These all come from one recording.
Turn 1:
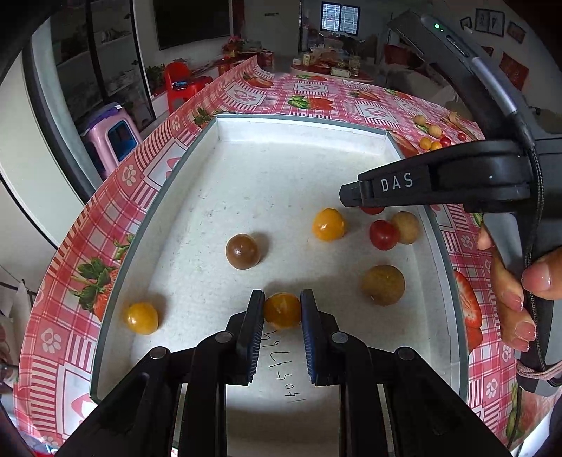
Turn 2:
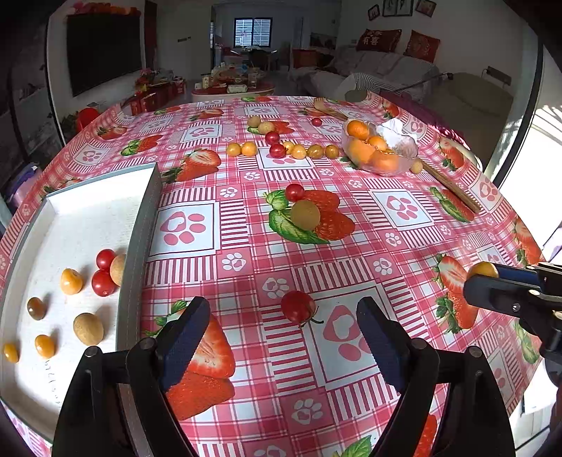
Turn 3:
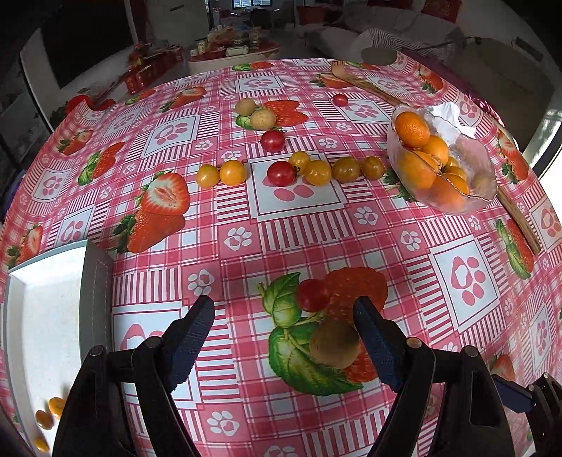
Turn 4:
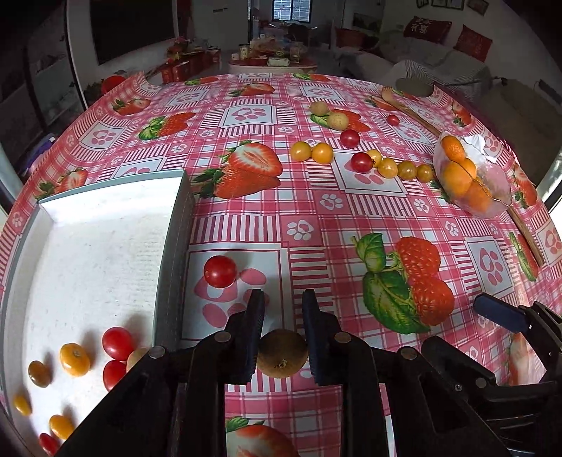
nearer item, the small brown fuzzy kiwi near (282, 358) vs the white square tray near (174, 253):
The small brown fuzzy kiwi.
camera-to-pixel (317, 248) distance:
15.0 cm.
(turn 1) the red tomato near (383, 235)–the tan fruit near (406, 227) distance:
2.3 cm.
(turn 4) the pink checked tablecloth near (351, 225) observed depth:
16.2 cm.
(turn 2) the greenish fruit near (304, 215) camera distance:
18.5 cm.
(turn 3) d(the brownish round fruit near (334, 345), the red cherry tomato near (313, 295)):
3.0 cm.
